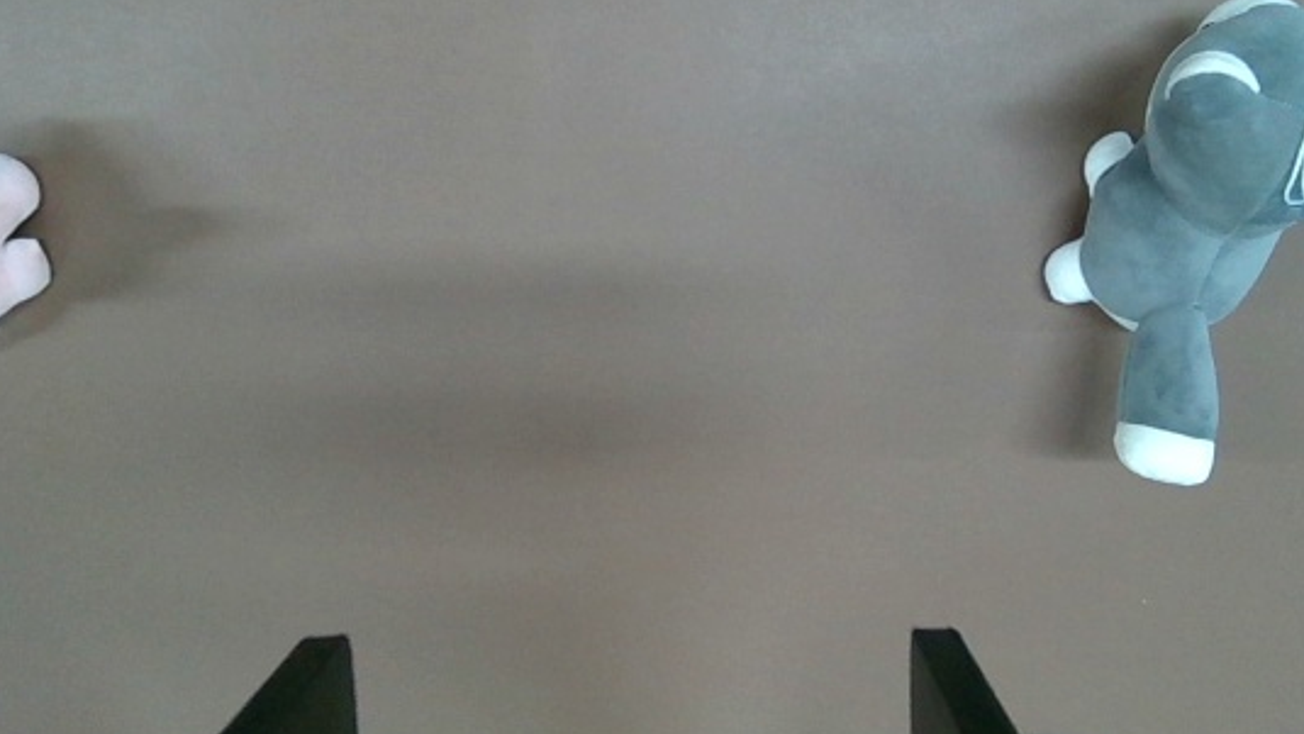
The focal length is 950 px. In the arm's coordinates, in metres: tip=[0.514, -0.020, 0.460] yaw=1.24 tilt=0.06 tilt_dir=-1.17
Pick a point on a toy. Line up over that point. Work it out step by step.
Toy: at (1278, 113)
Where the gripper would land: (705, 281)
Offset right in the picture: about 0.278 m
Offset up in the picture: about 0.100 m
Picture right, in the arm's axes = (cos(yaw), sin(yaw)) = (cos(1.24), sin(1.24)) = (0.325, 0.946)
Picture up, in the arm's axes = (-sin(yaw), cos(yaw)) = (-0.946, 0.325)
Move = offset right * picture right + offset up * picture up = 0.278 * (0.325, 0.946) + 0.100 * (-0.946, 0.325) = (-0.004, 0.295) m
Goal = tip + move = (0.514, -0.020) + (-0.004, 0.295) = (0.510, 0.275) m
Distance to move = sqrt((-0.004)^2 + 0.295^2) = 0.295 m
Already lined up (within 0.02 m)? 0.295 >= 0.02, so no
